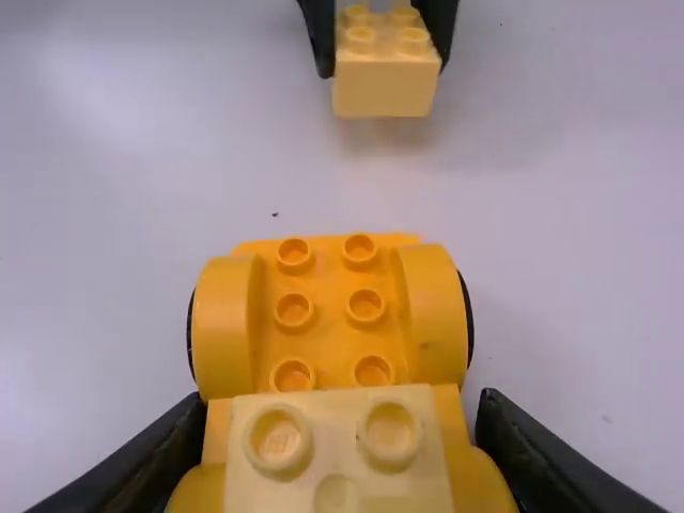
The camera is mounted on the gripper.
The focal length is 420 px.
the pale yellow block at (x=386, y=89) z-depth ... 0.133 meters.
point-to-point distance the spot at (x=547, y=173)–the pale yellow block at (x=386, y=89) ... 0.065 meters.
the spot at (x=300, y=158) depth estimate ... 0.160 meters.
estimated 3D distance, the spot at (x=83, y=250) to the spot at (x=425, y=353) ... 0.121 meters.
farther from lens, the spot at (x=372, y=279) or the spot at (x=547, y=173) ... The spot at (x=547, y=173).
